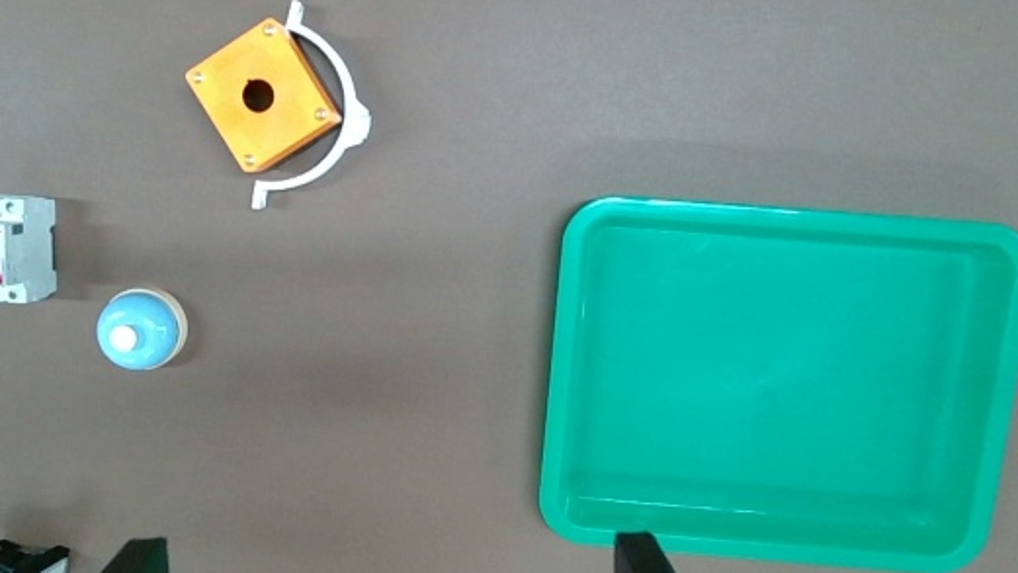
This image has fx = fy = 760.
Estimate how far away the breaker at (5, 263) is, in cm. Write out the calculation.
Physical size: about 7.7 cm
Edge pixels: (5, 196), (5, 302)
Apparent size = 302 - 196 = 106 px
Distance from the camera = focal length * physical size / apparent size = 760 * 7.7 / 106 = 55.2 cm
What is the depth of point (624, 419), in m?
0.582
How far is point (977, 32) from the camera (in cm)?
52.8
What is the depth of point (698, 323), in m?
0.568
